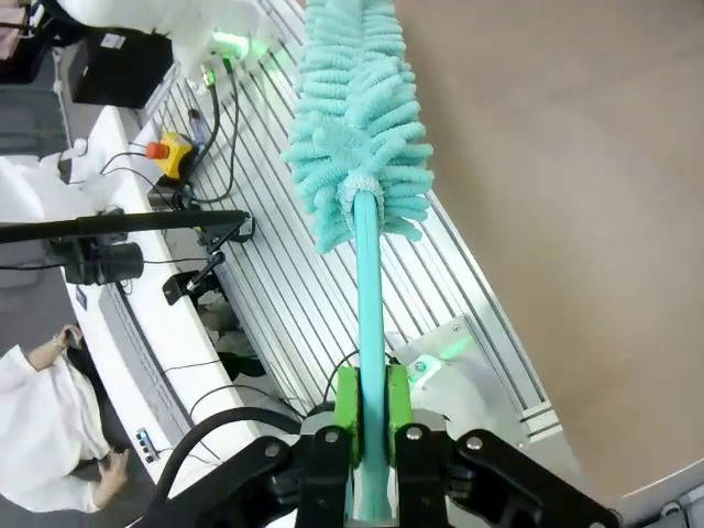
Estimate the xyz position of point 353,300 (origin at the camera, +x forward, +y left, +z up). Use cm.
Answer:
(65.3, -0.5, -4.7)

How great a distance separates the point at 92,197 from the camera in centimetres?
75.9

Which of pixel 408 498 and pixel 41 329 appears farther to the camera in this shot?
pixel 41 329

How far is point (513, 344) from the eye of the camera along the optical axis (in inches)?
21.00

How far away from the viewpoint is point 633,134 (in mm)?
308

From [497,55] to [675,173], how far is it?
22.5 cm

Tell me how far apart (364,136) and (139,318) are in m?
0.818

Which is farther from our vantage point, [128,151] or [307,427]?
[128,151]

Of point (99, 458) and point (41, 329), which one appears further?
point (41, 329)

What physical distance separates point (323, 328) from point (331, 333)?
0.056ft

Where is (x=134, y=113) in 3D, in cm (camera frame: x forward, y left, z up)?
(197.7, 127.5, 93.5)

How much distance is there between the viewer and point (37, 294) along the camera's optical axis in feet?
9.017

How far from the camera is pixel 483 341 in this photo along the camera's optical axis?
555mm

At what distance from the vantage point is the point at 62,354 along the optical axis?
1.116 metres

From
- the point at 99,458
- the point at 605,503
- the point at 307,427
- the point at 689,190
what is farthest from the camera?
the point at 99,458

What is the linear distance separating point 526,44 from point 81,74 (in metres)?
2.088

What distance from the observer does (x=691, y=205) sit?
28.7 cm

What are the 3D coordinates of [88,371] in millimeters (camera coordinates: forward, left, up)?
(1117, 891, -337)

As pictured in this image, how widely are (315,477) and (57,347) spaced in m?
1.463

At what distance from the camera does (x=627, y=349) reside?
34.4 cm

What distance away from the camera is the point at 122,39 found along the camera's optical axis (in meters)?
1.479

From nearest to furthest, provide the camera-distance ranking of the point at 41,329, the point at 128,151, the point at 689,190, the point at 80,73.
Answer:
the point at 689,190, the point at 128,151, the point at 80,73, the point at 41,329

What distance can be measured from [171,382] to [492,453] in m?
0.820
